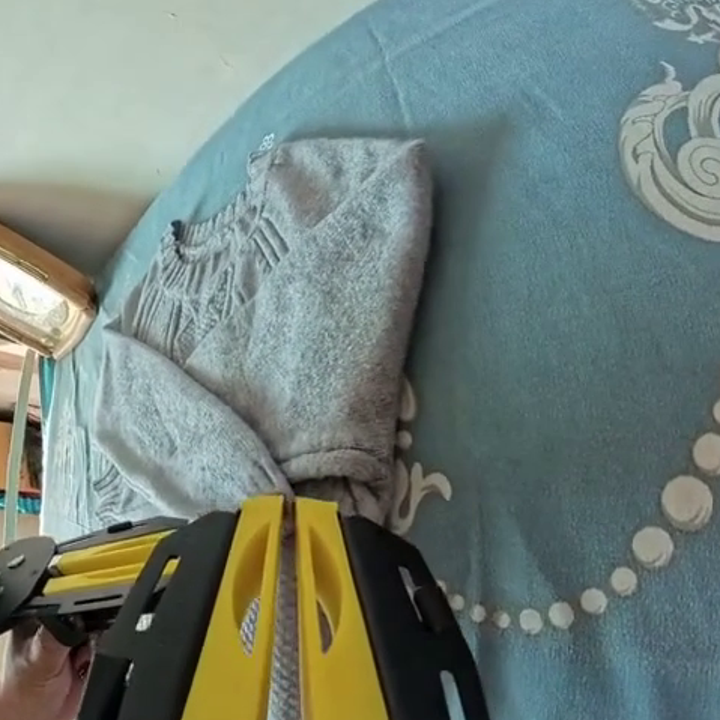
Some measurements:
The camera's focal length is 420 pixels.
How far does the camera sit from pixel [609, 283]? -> 21.2 cm.
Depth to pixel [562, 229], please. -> 23.8 cm.
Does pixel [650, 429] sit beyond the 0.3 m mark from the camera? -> No.
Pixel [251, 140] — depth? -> 52.4 cm.
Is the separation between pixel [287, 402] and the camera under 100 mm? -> No.
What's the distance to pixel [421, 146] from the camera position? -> 28.1 cm.
